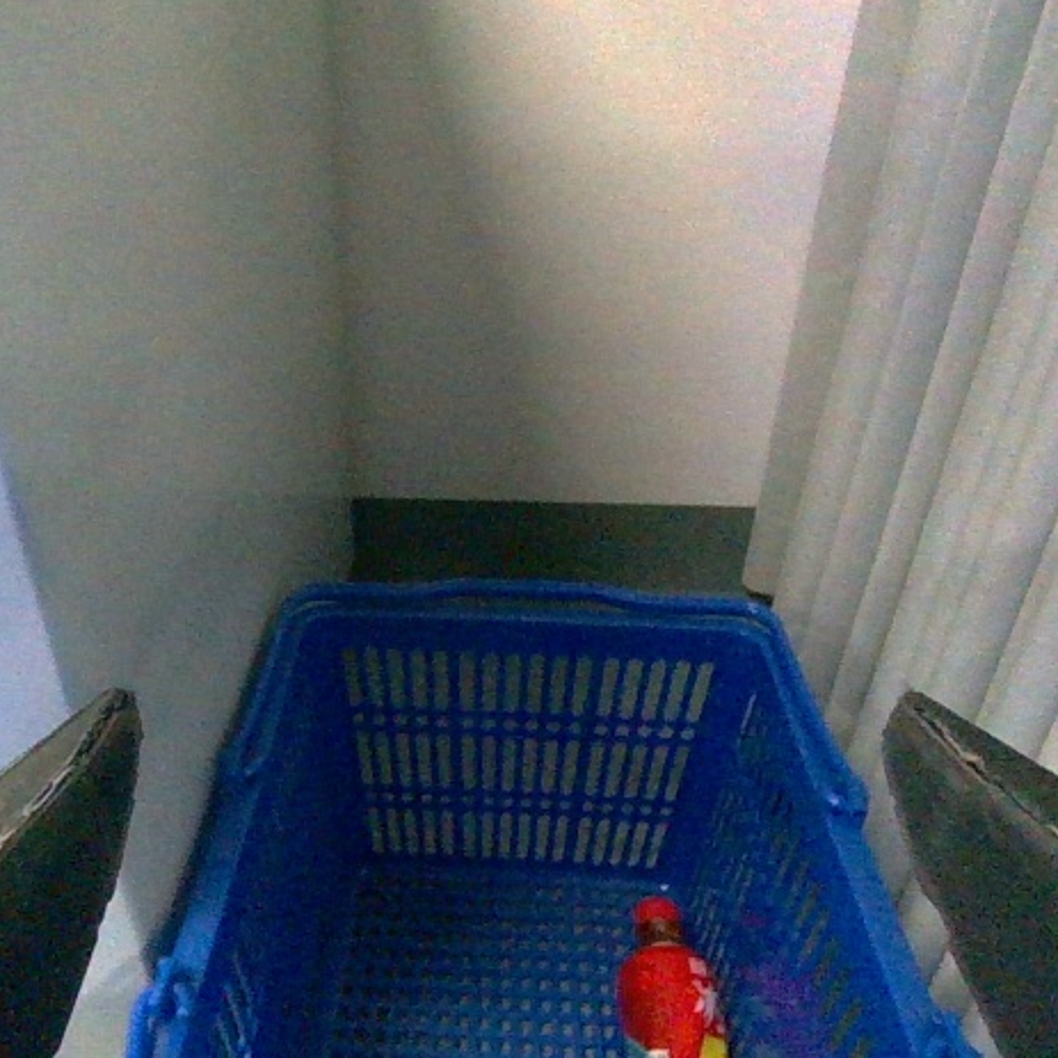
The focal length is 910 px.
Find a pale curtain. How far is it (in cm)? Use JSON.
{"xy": [979, 350], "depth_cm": 51.8}
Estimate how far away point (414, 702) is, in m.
0.65
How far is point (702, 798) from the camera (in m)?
0.64
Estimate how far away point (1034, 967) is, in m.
0.08
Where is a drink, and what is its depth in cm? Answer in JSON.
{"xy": [670, 995], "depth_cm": 59.3}
